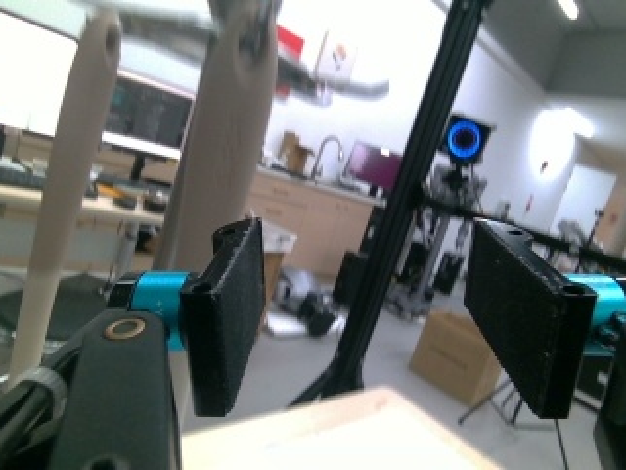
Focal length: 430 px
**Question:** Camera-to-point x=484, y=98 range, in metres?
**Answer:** 4.79 metres.

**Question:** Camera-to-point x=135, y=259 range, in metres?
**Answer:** 2.57 metres.

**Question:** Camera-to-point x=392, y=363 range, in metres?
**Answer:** 2.52 metres.

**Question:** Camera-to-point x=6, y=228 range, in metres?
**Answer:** 1.64 metres.

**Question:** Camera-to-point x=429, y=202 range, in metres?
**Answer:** 1.39 metres.

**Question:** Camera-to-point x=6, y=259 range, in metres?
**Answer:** 2.13 metres.

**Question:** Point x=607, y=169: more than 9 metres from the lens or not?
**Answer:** No.

